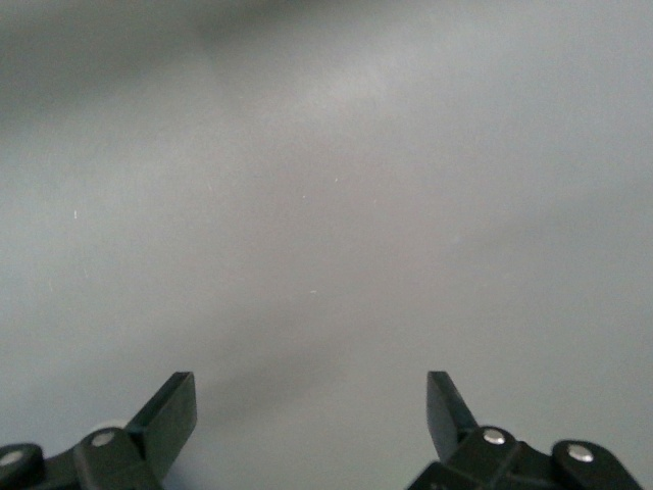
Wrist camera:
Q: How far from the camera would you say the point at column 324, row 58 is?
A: 17.7 inches
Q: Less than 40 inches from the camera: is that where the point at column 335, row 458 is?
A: yes
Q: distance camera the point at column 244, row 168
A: 18.2 inches
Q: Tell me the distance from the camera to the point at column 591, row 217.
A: 20.0 inches
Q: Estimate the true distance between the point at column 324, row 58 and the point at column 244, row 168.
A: 6.2 inches
